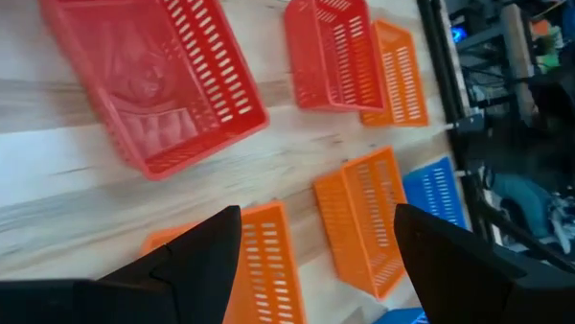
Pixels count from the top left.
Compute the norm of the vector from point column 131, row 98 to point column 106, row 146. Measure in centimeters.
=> Just about 4.3cm.
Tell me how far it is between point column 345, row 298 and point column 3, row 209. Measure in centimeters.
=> About 34.1cm apart.
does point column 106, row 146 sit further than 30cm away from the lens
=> no
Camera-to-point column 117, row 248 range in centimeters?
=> I'd say 22.4cm.
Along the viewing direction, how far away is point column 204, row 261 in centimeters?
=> Looks like 7.3cm.
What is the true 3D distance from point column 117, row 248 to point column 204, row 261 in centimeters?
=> Around 18.7cm, point to point.
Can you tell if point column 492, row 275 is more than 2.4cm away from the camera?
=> yes
